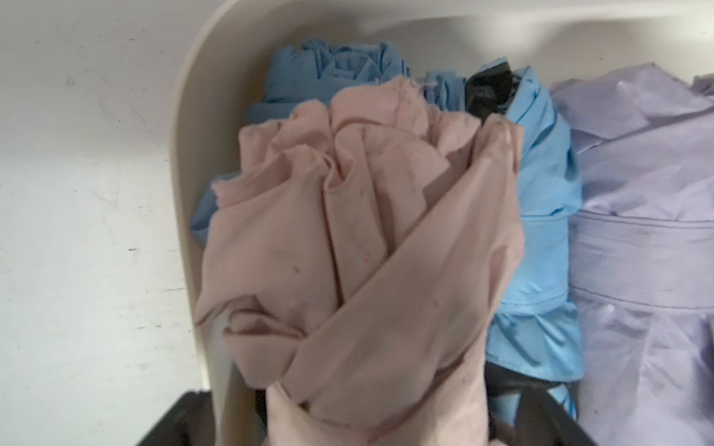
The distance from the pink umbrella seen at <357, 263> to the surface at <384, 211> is 13 mm.
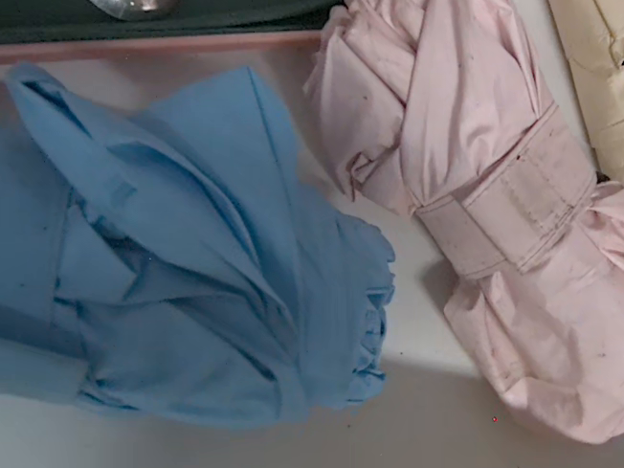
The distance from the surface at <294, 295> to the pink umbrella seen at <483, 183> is 74 mm.
